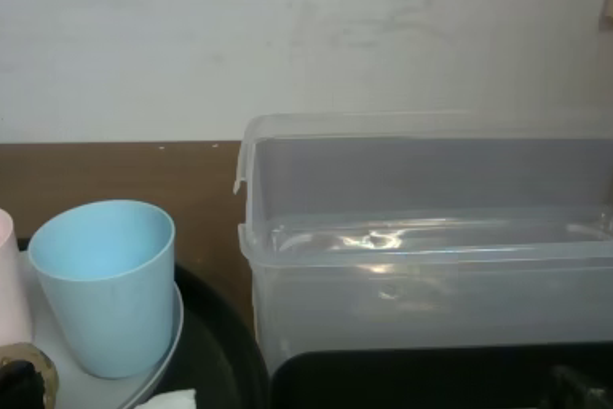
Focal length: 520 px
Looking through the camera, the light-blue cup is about 0.32 m away.
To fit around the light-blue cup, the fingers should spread 0.06 m.
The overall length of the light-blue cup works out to 0.10 m.
